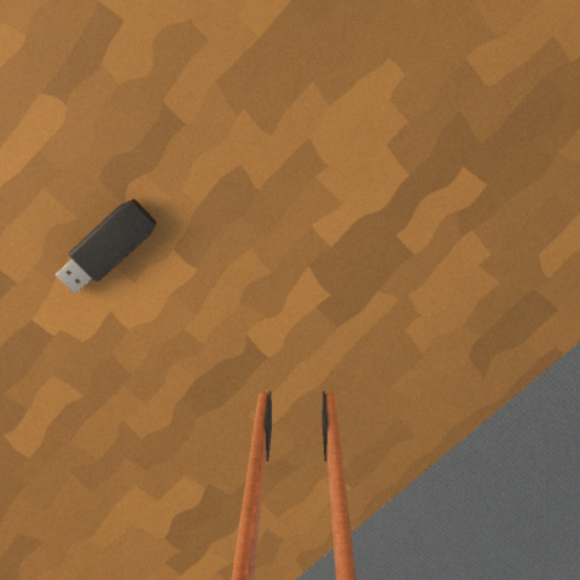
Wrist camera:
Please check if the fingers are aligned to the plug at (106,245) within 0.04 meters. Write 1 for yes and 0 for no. 0
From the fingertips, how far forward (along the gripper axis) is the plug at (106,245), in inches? Estimated 3.3 inches.
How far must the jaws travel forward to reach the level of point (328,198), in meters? 0.091 meters in the pointing direction.
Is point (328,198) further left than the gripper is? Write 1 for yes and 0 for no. 0
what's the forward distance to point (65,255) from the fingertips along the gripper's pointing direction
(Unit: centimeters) Still 9.0 centimeters.
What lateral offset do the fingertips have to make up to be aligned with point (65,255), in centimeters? From here, 10.6 centimeters left.
